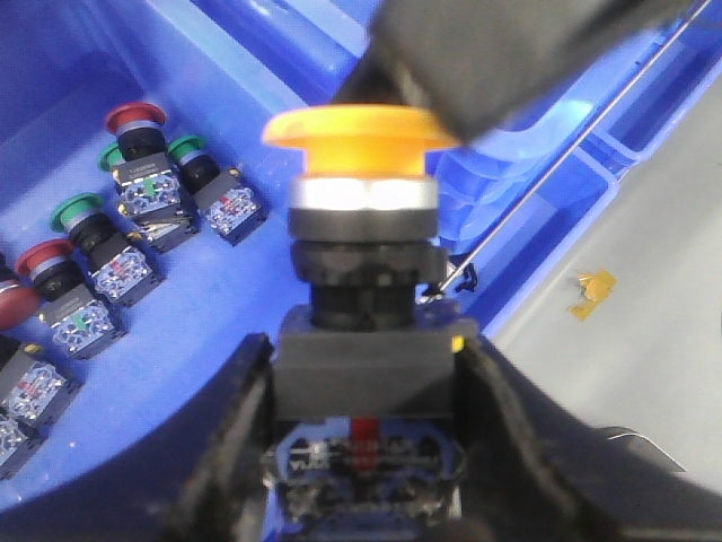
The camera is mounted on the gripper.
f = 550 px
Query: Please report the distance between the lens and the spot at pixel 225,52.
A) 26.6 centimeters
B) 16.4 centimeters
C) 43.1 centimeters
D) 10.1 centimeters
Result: A
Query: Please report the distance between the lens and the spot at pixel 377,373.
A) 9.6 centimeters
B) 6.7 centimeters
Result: A
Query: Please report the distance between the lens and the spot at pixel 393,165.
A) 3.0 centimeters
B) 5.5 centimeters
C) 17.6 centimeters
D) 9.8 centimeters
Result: D
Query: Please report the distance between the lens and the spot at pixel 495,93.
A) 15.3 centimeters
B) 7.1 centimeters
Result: B
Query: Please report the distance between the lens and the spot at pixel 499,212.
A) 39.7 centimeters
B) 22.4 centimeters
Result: A
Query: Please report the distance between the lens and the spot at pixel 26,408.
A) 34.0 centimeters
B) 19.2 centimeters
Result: A
